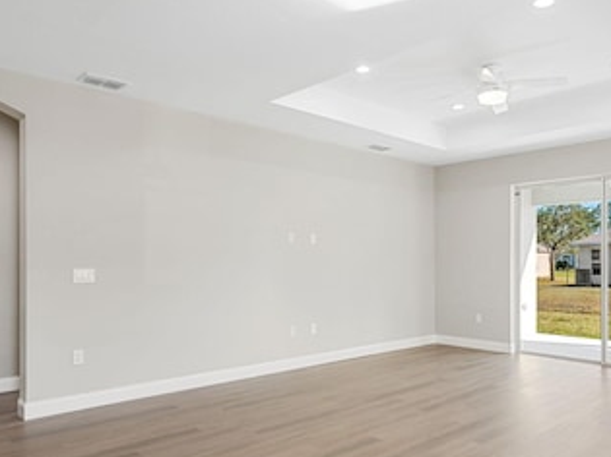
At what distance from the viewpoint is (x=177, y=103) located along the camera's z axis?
5.16 m

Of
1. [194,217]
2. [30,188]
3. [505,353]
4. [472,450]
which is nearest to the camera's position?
[472,450]

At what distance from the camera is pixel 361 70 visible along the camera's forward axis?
4744 mm

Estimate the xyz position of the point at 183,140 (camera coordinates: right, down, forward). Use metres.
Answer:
(-1.20, -0.88, 5.32)

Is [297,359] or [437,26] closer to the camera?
[437,26]

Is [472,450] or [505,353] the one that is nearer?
[472,450]

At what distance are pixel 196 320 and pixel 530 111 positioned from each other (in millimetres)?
4636

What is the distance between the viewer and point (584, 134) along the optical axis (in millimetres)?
5582

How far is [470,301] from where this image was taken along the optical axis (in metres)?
7.20

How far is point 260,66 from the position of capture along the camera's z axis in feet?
13.4

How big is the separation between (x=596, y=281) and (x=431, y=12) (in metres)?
4.53

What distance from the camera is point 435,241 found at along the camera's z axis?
778 cm

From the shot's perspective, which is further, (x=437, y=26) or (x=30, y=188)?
(x=30, y=188)

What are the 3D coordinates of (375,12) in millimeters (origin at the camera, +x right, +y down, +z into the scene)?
(465, -1335, 3119)

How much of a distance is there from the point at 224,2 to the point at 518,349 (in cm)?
590

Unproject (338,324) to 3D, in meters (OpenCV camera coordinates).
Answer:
(0.49, 1.30, 6.48)

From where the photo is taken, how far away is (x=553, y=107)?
18.4 ft

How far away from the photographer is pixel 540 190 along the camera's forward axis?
21.9 ft

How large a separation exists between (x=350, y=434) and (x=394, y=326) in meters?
3.67

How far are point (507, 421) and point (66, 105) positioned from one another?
4652 mm

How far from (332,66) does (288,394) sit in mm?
3074

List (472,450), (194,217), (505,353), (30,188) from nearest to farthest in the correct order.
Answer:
1. (472,450)
2. (30,188)
3. (194,217)
4. (505,353)

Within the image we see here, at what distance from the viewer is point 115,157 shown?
492 centimetres
